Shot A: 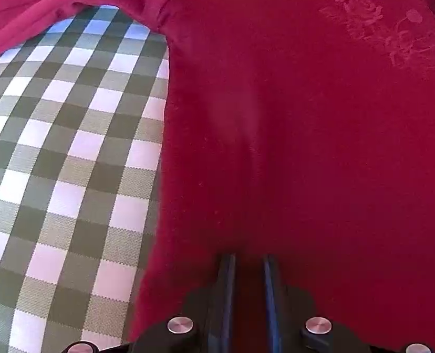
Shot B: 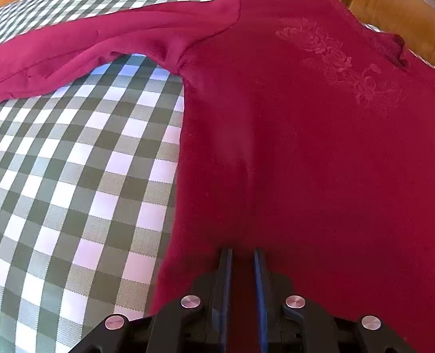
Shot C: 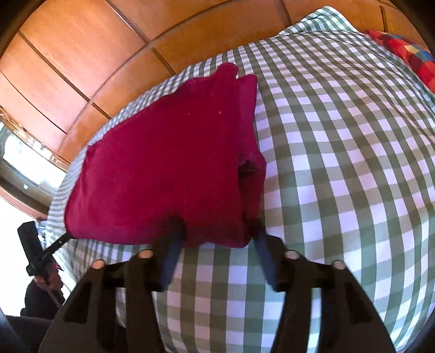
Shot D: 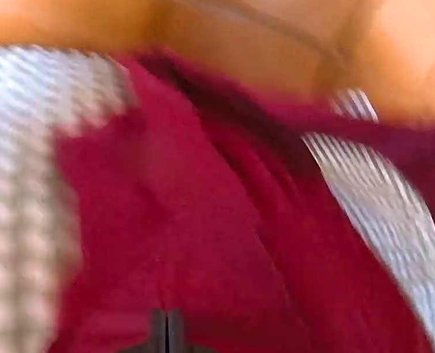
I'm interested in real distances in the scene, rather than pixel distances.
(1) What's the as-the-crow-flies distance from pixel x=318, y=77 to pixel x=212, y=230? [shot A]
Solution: 9.5 cm
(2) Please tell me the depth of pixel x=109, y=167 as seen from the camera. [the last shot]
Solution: 25.8 cm
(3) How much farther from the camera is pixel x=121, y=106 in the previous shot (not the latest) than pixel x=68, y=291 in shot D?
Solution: 39.3 cm
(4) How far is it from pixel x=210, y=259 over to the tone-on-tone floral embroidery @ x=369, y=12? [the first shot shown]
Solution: 19.2 cm
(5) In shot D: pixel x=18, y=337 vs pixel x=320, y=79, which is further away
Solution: pixel x=320, y=79
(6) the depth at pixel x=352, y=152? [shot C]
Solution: 11.4 cm
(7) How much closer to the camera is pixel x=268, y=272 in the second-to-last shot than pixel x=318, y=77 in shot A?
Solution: 8.1 cm
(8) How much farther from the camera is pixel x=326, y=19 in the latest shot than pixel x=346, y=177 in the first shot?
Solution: 49.7 cm
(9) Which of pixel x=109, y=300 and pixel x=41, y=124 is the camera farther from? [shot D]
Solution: pixel x=41, y=124
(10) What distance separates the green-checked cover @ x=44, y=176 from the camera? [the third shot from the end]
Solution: 12.0 cm
